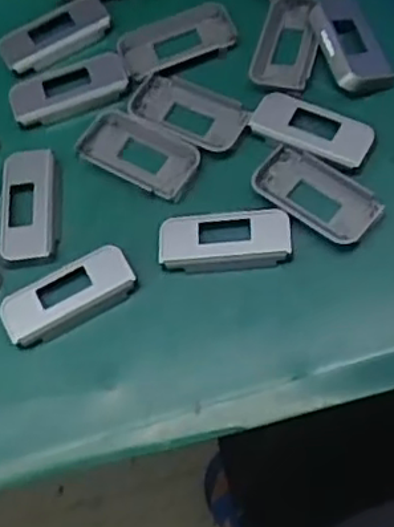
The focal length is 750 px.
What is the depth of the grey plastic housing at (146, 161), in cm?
46.2
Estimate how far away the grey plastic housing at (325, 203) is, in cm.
43.9
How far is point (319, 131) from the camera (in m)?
0.46
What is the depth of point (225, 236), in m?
0.43
